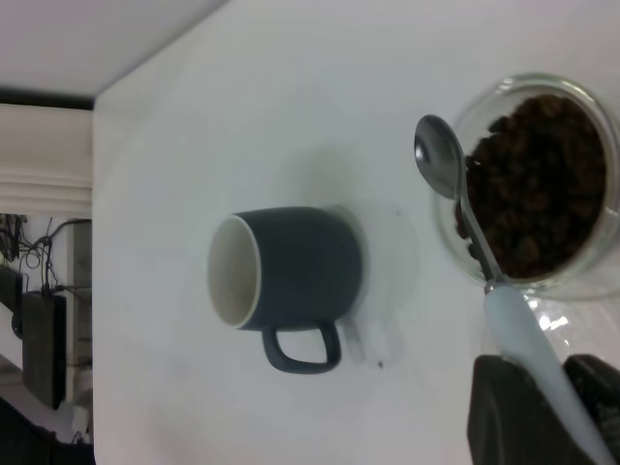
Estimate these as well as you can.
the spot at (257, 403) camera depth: 54.4 centimeters
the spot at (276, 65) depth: 52.2 centimeters
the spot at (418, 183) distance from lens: 38.4 centimeters
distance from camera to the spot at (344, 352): 44.3 centimeters
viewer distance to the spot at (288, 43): 50.8 centimeters
